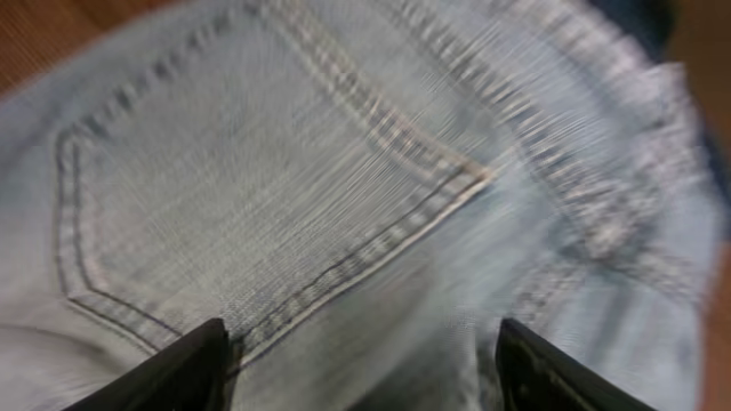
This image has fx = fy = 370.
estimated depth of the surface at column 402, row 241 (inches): 6.3
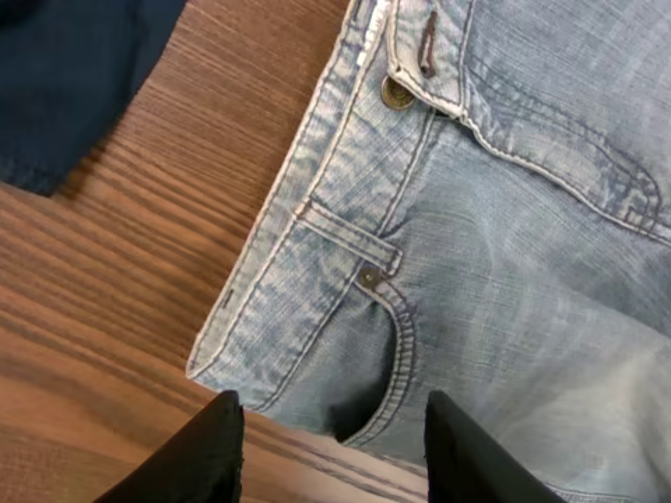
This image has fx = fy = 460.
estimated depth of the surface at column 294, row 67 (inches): 8.0
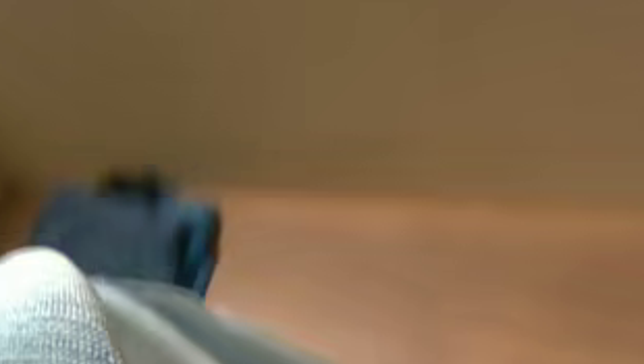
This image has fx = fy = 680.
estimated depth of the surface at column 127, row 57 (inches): 26.1
